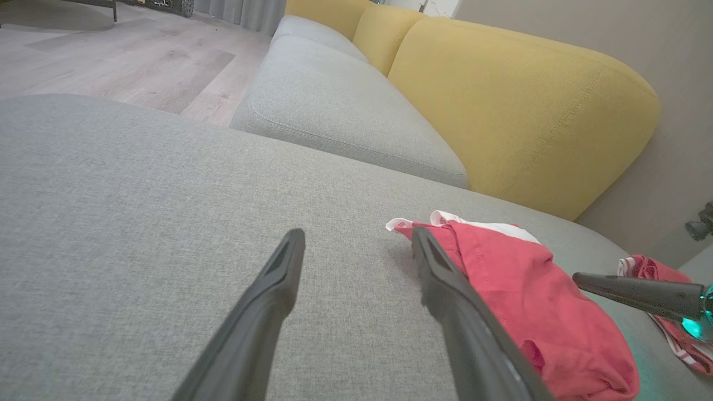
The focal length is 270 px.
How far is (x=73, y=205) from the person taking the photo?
0.18 metres

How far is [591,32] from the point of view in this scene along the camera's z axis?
2.648 ft

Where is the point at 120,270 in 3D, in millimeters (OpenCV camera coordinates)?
(-140, 34, 156)

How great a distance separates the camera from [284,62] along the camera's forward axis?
78.8 centimetres

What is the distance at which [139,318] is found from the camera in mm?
141

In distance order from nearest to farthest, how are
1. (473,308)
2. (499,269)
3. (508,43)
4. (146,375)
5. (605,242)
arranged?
(473,308), (146,375), (499,269), (605,242), (508,43)

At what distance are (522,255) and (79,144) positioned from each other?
38.8 centimetres

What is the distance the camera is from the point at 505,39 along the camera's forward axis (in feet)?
2.47

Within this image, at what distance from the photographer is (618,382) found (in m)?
0.16

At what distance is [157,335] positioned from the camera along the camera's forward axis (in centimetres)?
13.8

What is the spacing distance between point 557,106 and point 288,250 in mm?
683

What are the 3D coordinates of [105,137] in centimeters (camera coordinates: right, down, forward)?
(-23.8, -7.2, 24.9)

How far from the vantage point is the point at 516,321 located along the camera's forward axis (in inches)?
6.74

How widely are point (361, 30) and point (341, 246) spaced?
247.8cm

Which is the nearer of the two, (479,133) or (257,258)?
(257,258)

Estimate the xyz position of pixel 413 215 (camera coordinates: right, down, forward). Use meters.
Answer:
(0.066, 0.003, 0.312)

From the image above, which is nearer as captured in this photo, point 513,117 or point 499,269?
point 499,269

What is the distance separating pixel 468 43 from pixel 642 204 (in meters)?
0.67

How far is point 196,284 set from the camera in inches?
6.51

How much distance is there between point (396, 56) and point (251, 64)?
113.7cm

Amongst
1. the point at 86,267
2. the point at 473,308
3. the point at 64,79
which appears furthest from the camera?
the point at 64,79

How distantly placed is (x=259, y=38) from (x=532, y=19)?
2615 mm

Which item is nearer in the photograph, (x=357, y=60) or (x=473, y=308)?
(x=473, y=308)
